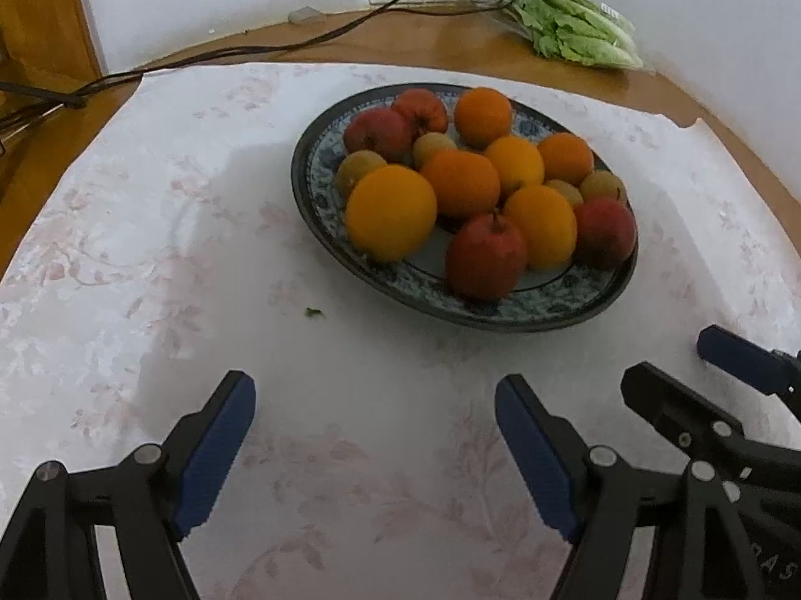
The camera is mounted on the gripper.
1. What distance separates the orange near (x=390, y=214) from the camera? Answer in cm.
13.2cm
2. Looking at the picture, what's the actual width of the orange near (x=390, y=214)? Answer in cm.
3.2cm
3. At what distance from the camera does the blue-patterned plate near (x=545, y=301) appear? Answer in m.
0.142m
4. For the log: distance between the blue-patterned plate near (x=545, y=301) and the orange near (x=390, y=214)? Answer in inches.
2.8in
